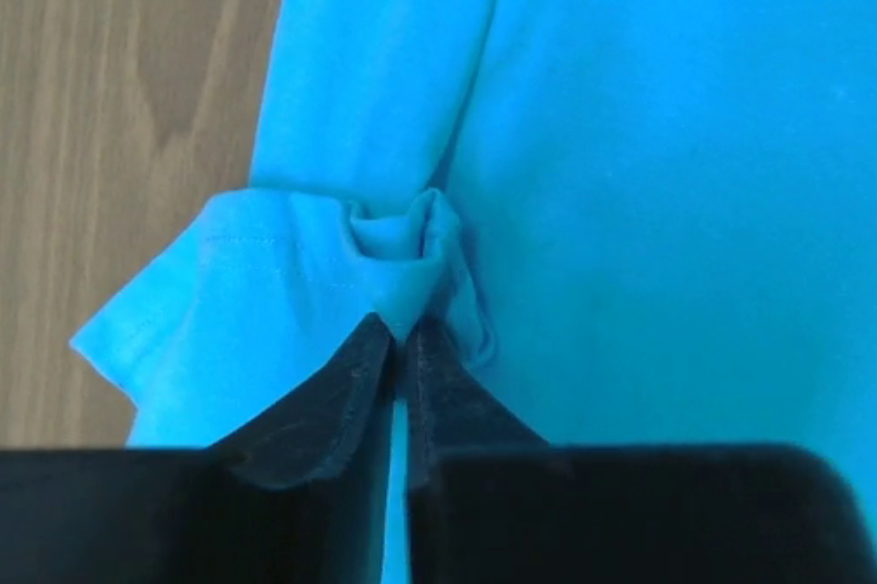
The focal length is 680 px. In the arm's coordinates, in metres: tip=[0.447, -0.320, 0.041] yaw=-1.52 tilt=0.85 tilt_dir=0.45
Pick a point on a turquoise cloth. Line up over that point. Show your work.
Turquoise cloth: at (623, 103)
Spot straight below the gripper: (432, 311)
Offset right in the image ~ 0.043 m
Offset up in the image ~ 0.047 m
Image right, in the arm's axes = (cos(yaw), sin(yaw)) = (cos(-1.52), sin(-1.52)) = (0.051, -0.999)
Image up, in the arm's axes = (-sin(yaw), cos(yaw)) = (0.999, 0.051)
Move = offset right * image right + offset up * image up = 0.043 * (0.051, -0.999) + 0.047 * (0.999, 0.051) = (0.049, -0.041) m
Target = tip + move = (0.447, -0.320) + (0.049, -0.041) = (0.496, -0.361) m
Length of the move = sqrt(0.049**2 + (-0.041)**2) = 0.064 m
Lined up before moving (within 0.02 m)? 0.064 >= 0.02, so no
